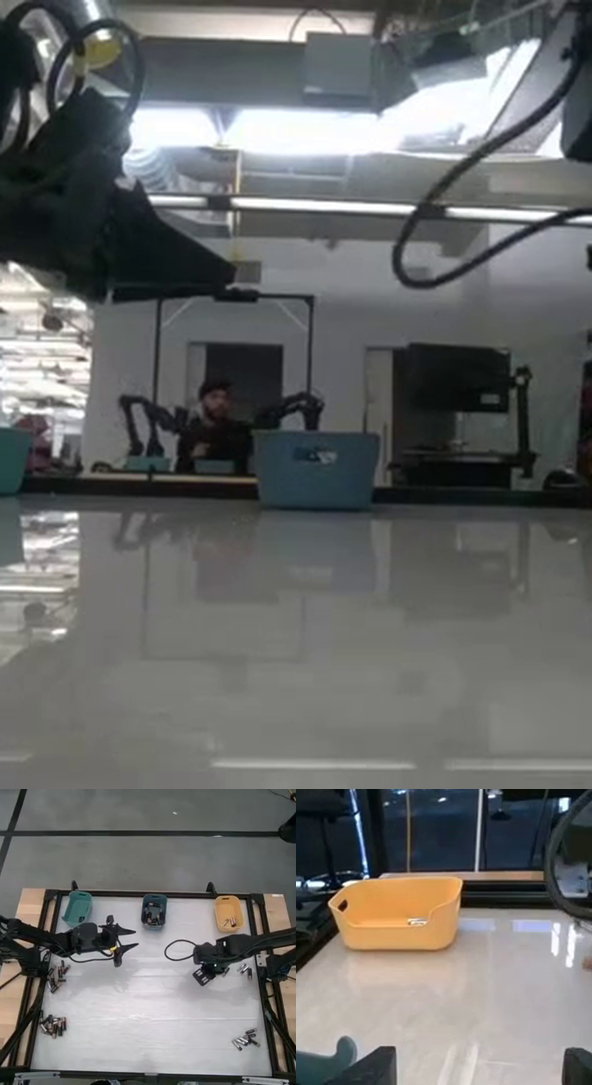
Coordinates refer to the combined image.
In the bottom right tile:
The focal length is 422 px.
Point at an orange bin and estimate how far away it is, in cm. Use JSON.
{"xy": [397, 910], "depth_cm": 55.4}
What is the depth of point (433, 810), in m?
2.483
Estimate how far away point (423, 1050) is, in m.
0.344
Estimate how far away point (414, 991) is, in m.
0.422
